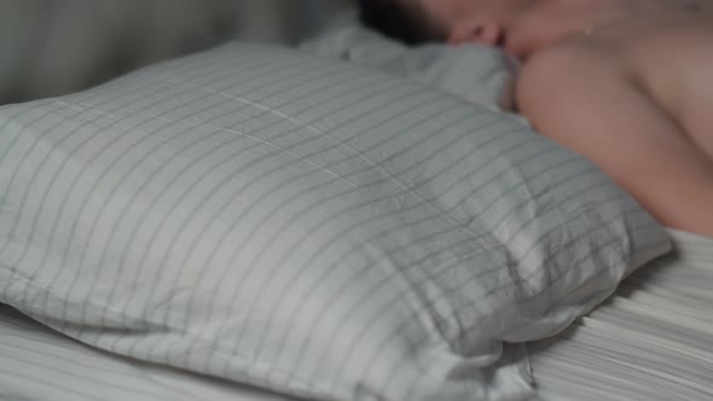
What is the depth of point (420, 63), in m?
2.21
